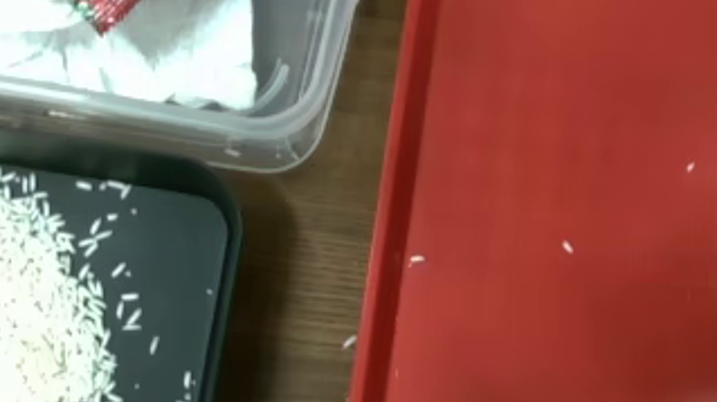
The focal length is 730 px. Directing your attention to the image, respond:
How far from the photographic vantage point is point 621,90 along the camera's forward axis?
0.313 meters

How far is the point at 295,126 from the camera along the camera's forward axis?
292 mm

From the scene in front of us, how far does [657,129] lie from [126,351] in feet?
0.784

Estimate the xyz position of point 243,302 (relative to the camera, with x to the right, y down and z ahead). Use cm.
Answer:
(-4.4, 4.0, 30.2)

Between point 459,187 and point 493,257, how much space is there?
0.033 meters

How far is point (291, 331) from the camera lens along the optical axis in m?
0.301

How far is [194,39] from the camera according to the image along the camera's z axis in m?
0.293

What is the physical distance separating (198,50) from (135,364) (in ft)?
0.404

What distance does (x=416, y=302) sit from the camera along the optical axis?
30.1 cm

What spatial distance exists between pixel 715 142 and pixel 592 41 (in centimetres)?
7.4

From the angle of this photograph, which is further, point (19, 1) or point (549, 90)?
point (549, 90)

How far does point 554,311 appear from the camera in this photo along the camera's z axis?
0.303 meters

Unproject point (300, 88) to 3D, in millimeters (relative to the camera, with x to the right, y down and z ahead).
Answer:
(-23, -46, 307)

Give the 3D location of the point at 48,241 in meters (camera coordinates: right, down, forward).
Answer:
(-0.116, 0.015, 0.297)

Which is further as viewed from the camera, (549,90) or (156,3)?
(549,90)

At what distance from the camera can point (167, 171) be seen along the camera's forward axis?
0.965 ft

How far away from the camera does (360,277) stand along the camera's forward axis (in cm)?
30.5

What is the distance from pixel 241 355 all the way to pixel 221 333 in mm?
18

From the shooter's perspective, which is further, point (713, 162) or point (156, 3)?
point (713, 162)

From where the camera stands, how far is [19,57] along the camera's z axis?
11.28 inches

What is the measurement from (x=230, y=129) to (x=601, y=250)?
0.161 metres
